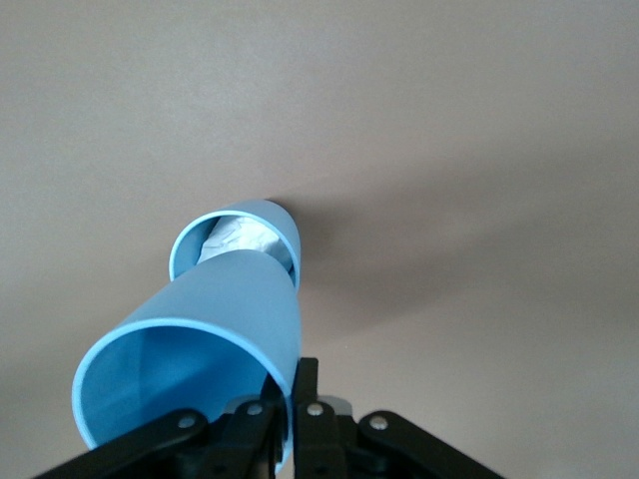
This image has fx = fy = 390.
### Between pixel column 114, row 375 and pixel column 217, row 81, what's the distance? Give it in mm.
235 millimetres

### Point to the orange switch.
The camera can't see the orange switch from here.

